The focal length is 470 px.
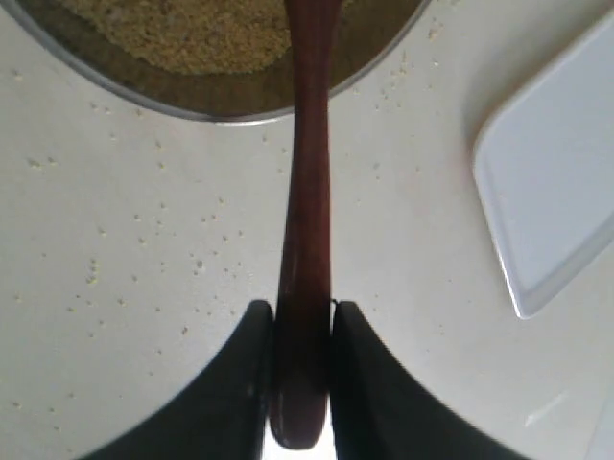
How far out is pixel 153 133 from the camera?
0.195 m

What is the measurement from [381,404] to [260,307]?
0.043 m

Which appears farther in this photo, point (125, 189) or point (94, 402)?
point (94, 402)

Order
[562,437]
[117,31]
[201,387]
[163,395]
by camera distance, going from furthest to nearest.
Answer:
[562,437] → [163,395] → [117,31] → [201,387]

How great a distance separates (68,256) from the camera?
203 mm

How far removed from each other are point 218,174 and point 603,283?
1.672 feet

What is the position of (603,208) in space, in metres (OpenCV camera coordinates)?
(0.279, -0.002, 0.445)

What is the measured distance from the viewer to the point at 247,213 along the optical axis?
0.240 metres

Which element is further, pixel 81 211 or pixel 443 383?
pixel 443 383

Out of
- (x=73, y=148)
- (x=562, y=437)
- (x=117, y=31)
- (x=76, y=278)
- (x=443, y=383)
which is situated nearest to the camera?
(x=117, y=31)

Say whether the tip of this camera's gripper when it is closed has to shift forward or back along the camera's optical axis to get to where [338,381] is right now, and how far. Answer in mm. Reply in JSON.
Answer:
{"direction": "back", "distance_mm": 22}

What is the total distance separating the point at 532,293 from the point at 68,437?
15.71 inches

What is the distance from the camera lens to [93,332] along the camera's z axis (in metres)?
0.228

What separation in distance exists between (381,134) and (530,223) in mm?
199

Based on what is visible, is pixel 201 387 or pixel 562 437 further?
pixel 562 437

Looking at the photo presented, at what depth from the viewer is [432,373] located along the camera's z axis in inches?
17.13

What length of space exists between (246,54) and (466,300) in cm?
31.6

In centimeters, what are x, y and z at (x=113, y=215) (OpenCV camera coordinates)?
(-8.2, 0.2, 20.4)

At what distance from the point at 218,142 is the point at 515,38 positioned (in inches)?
7.35

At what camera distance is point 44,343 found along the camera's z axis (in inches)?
8.57

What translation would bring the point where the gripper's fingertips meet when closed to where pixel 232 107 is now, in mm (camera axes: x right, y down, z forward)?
(-21, -62, 20)

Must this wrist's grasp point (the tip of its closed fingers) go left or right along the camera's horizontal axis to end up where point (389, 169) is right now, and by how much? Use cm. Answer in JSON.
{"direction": "right", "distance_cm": 5.0}

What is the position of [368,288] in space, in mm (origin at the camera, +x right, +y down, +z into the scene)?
(44, 54, 324)

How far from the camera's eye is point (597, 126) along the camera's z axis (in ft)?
1.206

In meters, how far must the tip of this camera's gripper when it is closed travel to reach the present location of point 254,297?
0.155

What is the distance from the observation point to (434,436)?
65 mm

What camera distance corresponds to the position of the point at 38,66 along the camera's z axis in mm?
164
